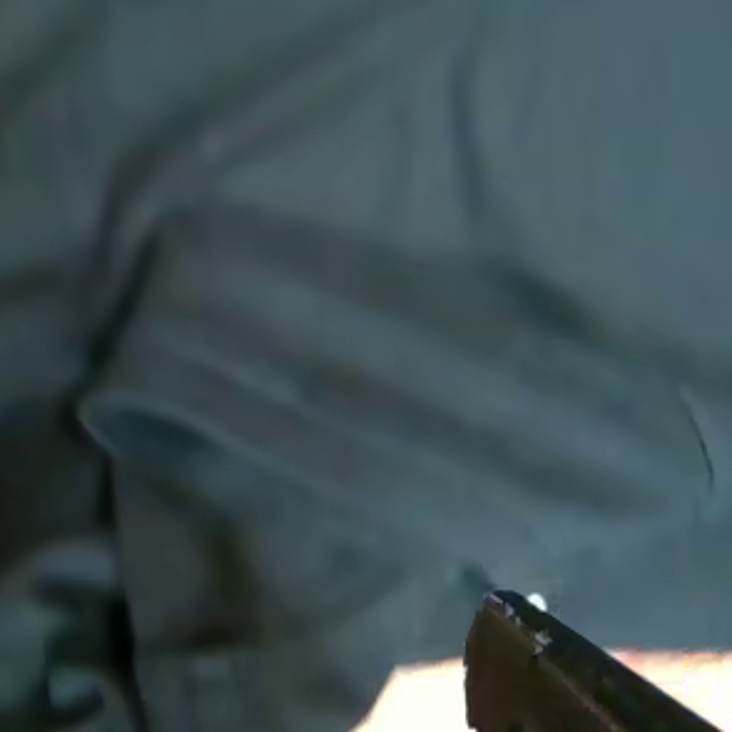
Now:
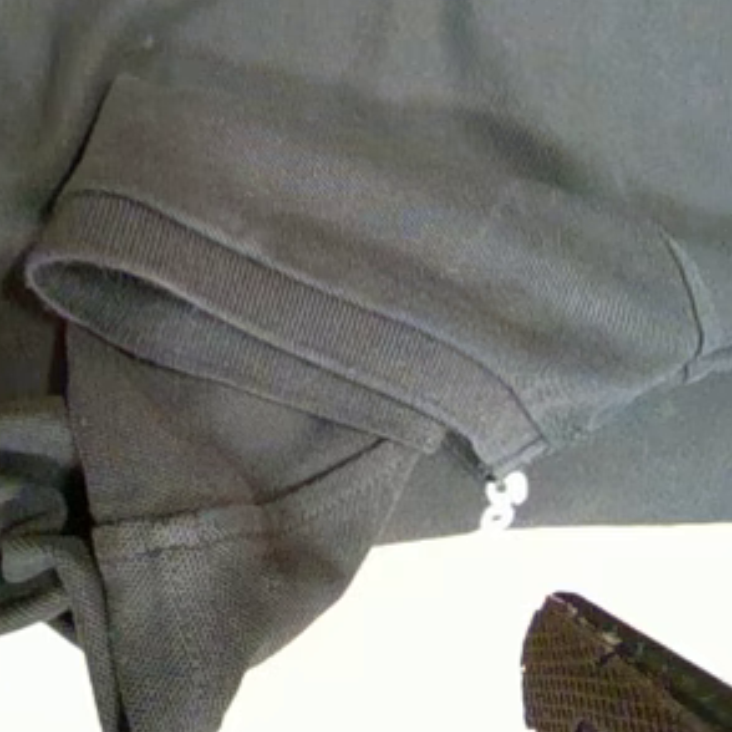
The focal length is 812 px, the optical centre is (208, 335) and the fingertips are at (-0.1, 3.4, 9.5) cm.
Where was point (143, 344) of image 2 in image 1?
[184, 479]
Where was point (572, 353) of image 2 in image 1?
[587, 493]
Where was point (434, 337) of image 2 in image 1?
[453, 477]
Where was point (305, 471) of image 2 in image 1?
[329, 604]
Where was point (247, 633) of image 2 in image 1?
out of view
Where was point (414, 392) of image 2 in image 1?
[433, 528]
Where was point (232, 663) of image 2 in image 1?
out of view
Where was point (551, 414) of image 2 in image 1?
[567, 550]
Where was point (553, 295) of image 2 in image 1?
[567, 439]
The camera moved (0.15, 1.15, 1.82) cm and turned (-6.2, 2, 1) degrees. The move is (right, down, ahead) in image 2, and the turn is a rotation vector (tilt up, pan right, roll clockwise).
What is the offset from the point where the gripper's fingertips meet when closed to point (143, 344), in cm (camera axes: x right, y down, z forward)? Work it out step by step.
Same point in image 1: (184, 479)
Lens distortion: small
Without the rotation = (184, 479) rotated by (6.2, -2, -1) degrees = (158, 391)
Disparity in y = 391 - 344 = 47 px
Pixels from centre = 391 - 335 = 56 px
Depth = (focal length · move down - pixels from centre · move ahead) / disparity = (812 · 1.15 - 56 · 1.82) / 47 = (933.8 - 101.92) / 47 = 831.88 / 47 = 17.7 cm
Right of the camera = (x - centre x) · depth / focal length = (143 - 208) · 17.7 / 812 = -1.4 cm
Down from the camera = (y - centre y) · depth / focal length = (344 - 335) · 17.7 / 812 = 0.2 cm
Offset = (right, down, depth) - fingertips = (-1.4, 0.2, 17.7) - (-0.1, 3.4, 9.5) = (-1.3, -3.2, 8.2) cm
Between the fingers? no
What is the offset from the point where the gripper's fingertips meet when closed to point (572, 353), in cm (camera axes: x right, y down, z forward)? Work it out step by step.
Same point in image 1: (587, 493)
Lens distortion: small
Without the rotation = (587, 493) rotated by (6.2, -2, -1) degrees = (550, 395)
Disparity in y = 395 - 353 = 42 px
Pixels from centre = 395 - 335 = 60 px
Depth = (focal length · move down - pixels from centre · move ahead) / disparity = (812 · 1.15 - 60 · 1.82) / 42 = (933.8 - 109.2) / 42 = 824.6 / 42 = 19.6 cm
Right of the camera = (x - centre x) · depth / focal length = (572 - 208) · 19.6 / 812 = 8.8 cm
Down from the camera = (y - centre y) · depth / focal length = (353 - 335) · 19.6 / 812 = 0.4 cm
Offset = (right, down, depth) - fingertips = (8.8, 0.4, 19.6) - (-0.1, 3.4, 9.5) = (8.9, -3.0, 10.1) cm
Between the fingers? no
